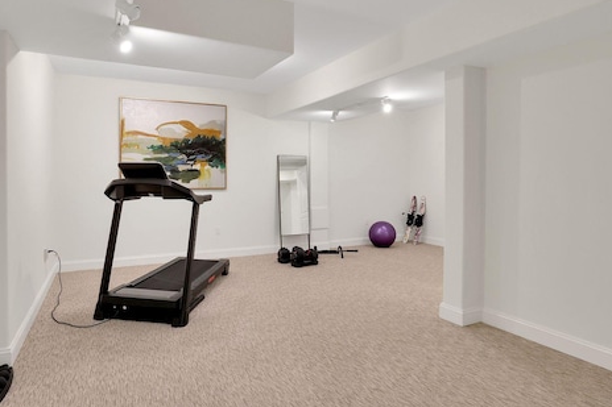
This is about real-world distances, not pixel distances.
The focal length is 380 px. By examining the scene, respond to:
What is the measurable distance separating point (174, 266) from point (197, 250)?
3.10ft

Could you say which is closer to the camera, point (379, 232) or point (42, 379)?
point (42, 379)

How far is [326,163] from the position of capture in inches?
246

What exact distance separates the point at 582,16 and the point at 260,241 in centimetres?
448

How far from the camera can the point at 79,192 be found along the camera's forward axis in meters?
4.50

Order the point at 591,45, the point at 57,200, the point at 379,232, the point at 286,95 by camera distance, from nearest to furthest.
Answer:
the point at 591,45 < the point at 57,200 < the point at 286,95 < the point at 379,232

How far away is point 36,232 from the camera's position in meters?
3.25

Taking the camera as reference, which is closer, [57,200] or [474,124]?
[474,124]

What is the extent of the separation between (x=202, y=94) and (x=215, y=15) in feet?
8.97

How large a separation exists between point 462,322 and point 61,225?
4.38 m

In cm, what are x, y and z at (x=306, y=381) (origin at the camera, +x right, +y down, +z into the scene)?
(-1, 101, 227)

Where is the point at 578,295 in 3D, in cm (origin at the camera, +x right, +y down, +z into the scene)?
(178, 60, 276)

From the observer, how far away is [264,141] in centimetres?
570

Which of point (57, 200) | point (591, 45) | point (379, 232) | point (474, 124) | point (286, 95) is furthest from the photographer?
point (379, 232)

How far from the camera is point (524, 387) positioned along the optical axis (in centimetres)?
231

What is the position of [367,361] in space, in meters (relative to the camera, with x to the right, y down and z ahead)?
(0.37, 0.99, 2.54)

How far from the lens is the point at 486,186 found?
10.8 ft

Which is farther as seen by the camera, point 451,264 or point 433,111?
point 433,111

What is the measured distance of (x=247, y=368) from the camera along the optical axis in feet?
7.88

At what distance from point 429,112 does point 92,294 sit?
5.78 meters

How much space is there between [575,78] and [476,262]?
59.1 inches

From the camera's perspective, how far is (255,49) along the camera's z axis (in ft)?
9.14

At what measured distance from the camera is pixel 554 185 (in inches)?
112
